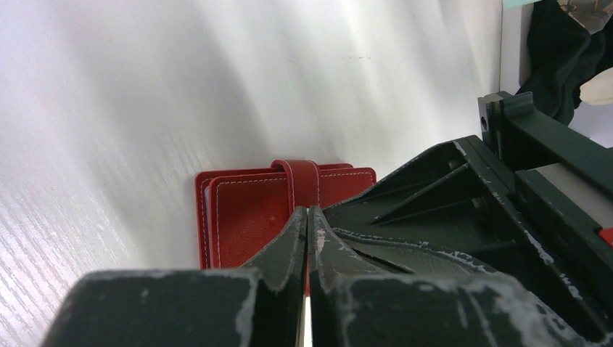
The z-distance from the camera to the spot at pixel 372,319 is 3.0 cm.
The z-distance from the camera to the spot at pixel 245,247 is 15.4 cm.
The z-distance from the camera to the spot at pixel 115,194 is 14.2 cm.
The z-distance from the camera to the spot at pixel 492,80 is 32.6 cm.
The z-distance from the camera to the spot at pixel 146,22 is 15.0 cm.
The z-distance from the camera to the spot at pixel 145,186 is 14.8 cm.
